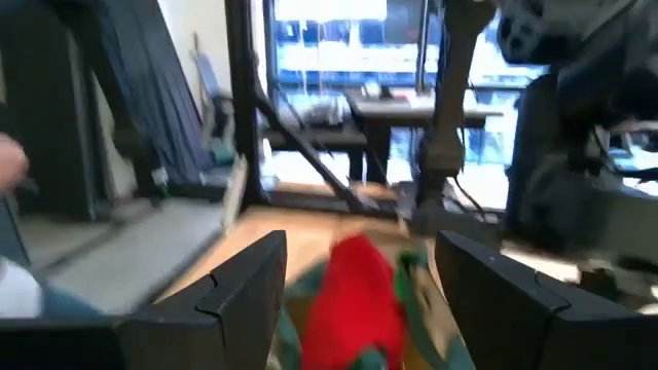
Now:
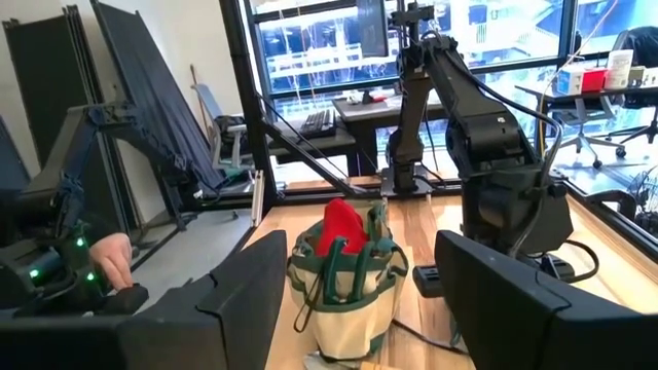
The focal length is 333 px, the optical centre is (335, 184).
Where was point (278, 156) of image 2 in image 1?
[272, 144]
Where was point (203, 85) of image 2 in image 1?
[203, 57]
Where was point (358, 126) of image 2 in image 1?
[371, 125]
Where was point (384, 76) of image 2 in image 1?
[396, 82]
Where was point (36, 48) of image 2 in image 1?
out of view
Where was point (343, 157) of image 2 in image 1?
[345, 156]
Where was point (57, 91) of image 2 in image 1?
[36, 35]
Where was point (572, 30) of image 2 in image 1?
hidden
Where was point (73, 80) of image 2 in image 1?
[57, 26]
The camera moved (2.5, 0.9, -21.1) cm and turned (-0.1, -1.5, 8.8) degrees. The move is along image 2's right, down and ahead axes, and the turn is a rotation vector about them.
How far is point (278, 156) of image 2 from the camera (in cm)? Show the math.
Same point in image 1: (272, 144)
Lens distortion: small
Without the rotation = (272, 144) rotated by (0.1, 1.5, -8.8) degrees = (276, 153)
Disparity in y = 153 - 156 = -3 px, too small to triangulate
Depth: about 118.2 cm
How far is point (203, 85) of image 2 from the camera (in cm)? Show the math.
Same point in image 1: (203, 57)
Lens distortion: small
Without the rotation = (203, 57) rotated by (0.1, 1.5, -8.8) degrees = (195, 79)
Disparity in x = 195 - 203 = -8 px, too small to triangulate
Depth: about 272.9 cm
